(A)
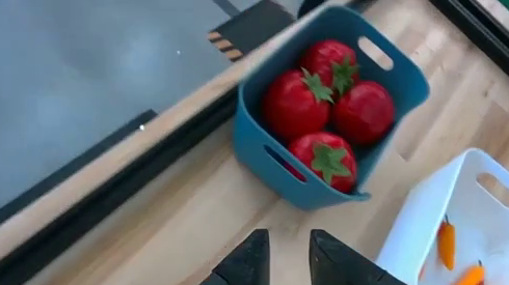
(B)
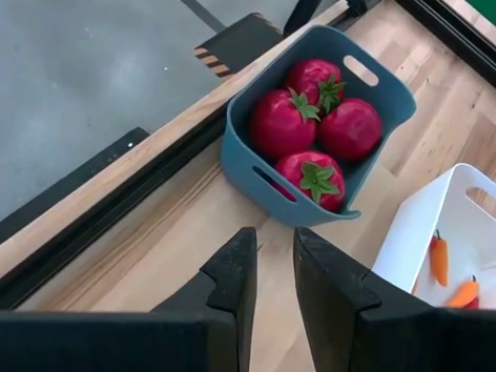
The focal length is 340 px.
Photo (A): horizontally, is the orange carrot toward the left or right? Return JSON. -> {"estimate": "right"}
